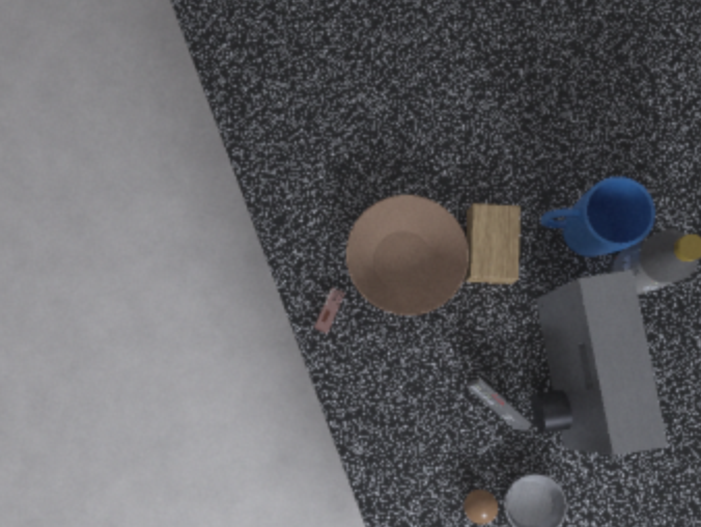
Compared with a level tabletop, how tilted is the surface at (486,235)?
Approximately 0 degrees.
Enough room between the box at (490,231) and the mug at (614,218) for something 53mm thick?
No.
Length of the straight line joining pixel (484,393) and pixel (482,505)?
Approximately 140mm.
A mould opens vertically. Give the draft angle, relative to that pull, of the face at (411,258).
Approximately 90 degrees.
